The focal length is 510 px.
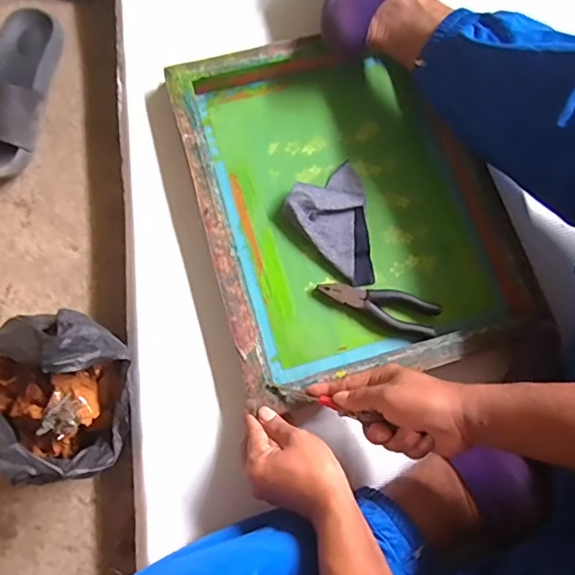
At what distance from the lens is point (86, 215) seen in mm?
712

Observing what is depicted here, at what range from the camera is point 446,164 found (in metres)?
0.652

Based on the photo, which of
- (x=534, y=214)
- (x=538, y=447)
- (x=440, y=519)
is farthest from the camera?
(x=534, y=214)

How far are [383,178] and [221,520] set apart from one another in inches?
17.95

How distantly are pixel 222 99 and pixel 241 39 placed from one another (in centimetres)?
9.5

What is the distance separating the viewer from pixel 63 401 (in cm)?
54.6

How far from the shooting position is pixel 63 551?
0.602m

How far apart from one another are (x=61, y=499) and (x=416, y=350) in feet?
1.507

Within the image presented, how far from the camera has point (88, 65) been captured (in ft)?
2.424

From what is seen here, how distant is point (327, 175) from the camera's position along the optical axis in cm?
65.8

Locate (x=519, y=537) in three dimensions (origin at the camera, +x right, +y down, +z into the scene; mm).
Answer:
(215, 232, 474)

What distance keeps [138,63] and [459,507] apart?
2.207ft

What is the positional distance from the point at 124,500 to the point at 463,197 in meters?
0.567

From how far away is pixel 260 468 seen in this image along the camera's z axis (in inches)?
19.45

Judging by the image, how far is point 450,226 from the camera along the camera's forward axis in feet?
2.121

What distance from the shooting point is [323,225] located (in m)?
0.632

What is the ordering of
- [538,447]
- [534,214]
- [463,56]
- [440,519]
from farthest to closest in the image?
[534,214] → [463,56] → [440,519] → [538,447]

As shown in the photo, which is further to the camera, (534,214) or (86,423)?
(534,214)

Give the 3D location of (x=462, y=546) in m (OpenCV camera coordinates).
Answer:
(0.169, 0.250, 0.495)

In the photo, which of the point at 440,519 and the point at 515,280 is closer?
the point at 440,519

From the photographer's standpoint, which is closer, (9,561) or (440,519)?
(440,519)

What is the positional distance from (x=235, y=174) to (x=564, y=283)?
428 mm

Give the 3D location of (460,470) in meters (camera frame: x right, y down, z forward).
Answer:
(0.174, 0.185, 0.516)
